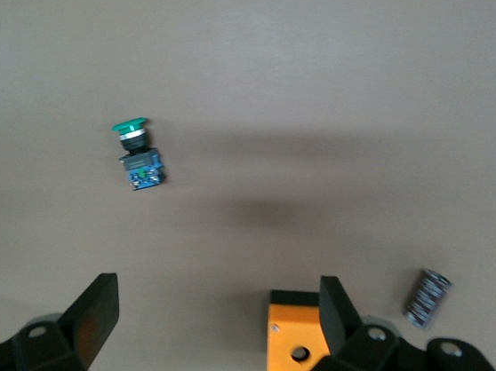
Operator: Which of the cube located at x=299, y=336 or the button located at x=138, y=156 would come nearer the other if slid leftward in the camera's view?
[1] the cube
[2] the button
Robot: [1]
Operator: Placing cropped thumbnails of the cube located at x=299, y=336 and the button located at x=138, y=156 side by side in their original left-to-right order, which would be at the left end, the cube located at x=299, y=336 or the button located at x=138, y=156?
[1] the button
[2] the cube
Robot: [1]
Operator: If a banner gradually covered the image from the top down, which of the cube located at x=299, y=336 or the button located at x=138, y=156 would be hidden first?
[1] the cube
[2] the button
Robot: [2]
